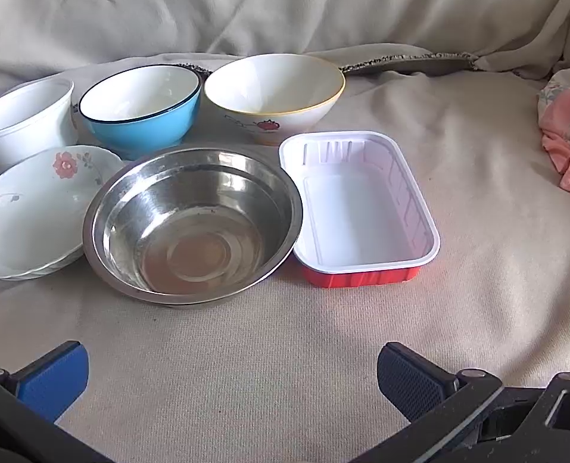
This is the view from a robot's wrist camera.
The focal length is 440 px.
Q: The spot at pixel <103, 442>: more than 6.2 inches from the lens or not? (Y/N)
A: Y
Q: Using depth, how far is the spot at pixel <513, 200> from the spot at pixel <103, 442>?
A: approximately 16.7 inches
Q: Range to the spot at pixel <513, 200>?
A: approximately 16.2 inches
